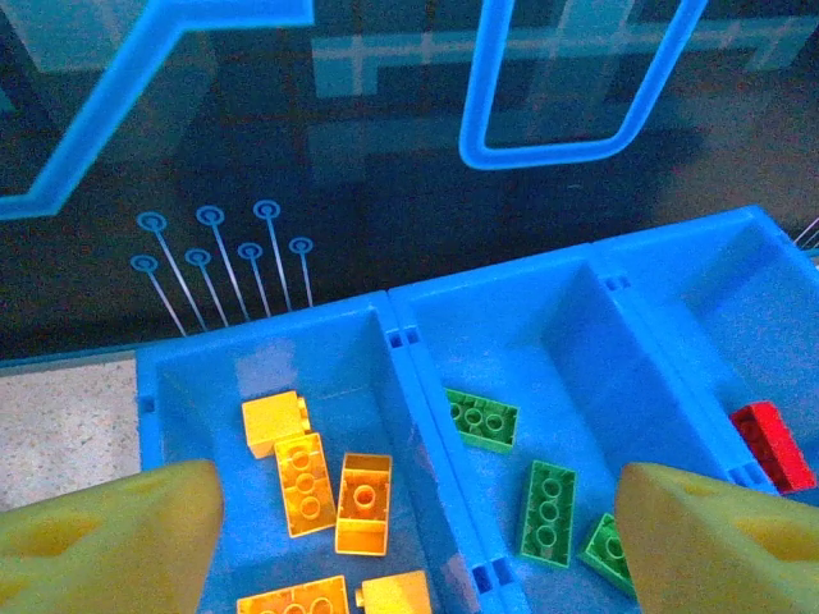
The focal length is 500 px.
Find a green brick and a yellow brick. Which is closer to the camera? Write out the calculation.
Green brick: pixel (547, 511), depth: about 34.2 cm
Yellow brick: pixel (402, 594), depth: about 29.5 cm
Depths: 29.5 < 34.2
Answer: yellow brick
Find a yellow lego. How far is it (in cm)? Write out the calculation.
Pixel: (362, 523)
Edges: (360, 554), (366, 455)
Size in the image = sqrt((366 - 360)^2 + (554 - 455)^2) = 99 px
Physical size: about 6.3 cm
Distance from the camera = focal length * physical size / size in the image = 500 * 6.3 / 99 = 31.8 cm
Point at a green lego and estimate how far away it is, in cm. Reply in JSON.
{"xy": [602, 553], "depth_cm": 32.5}
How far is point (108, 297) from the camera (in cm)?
37.4
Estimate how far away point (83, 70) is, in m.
0.239
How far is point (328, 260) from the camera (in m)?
0.391
